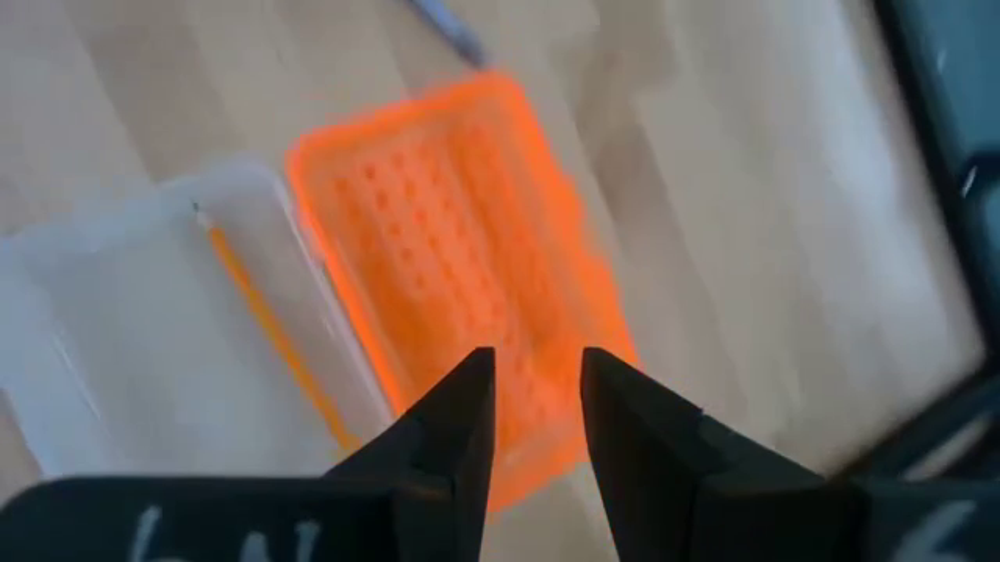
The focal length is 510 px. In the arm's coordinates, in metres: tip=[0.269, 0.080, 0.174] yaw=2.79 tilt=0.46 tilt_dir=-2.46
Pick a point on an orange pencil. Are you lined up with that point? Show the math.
Orange pencil: pixel (267, 313)
Spot straight below the gripper: (436, 322)
Error right in the picture ~ -0.091 m
Error up in the picture ~ 0.006 m
Picture right, in the arm's axes = (cos(yaw), sin(yaw)) = (cos(2.79), sin(2.79)) = (-0.939, 0.344)
Picture up, in the arm's axes = (-sin(yaw), cos(yaw)) = (-0.344, -0.939)
Move = error right * picture right + error up * picture up = -0.091 * (-0.939, 0.344) + 0.006 * (-0.344, -0.939) = (0.083, -0.037) m
Target = tip + move = (0.269, 0.080) + (0.083, -0.037) = (0.352, 0.043) m
Distance to move = sqrt(0.083**2 + (-0.037)**2) = 0.091 m
Lined up (within 0.02 m)? 0.091 >= 0.02, so no
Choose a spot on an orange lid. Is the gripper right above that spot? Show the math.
Orange lid: pixel (453, 234)
Spot straight below the gripper: (436, 322)
Error right in the picture ~ 0.009 m
Error up in the picture ~ 0.051 m
Picture right, in the arm's axes = (cos(yaw), sin(yaw)) = (cos(2.79), sin(2.79)) = (-0.939, 0.344)
Picture up, in the arm's axes = (-sin(yaw), cos(yaw)) = (-0.344, -0.939)
Move = error right * picture right + error up * picture up = 0.009 * (-0.939, 0.344) + 0.051 * (-0.344, -0.939) = (-0.026, -0.045) m
Target = tip + move = (0.269, 0.080) + (-0.026, -0.045) = (0.243, 0.035) m
Distance to move = sqrt((-0.026)**2 + (-0.045)**2) = 0.052 m
Lined up (within 0.02 m)? 0.052 >= 0.02, so no
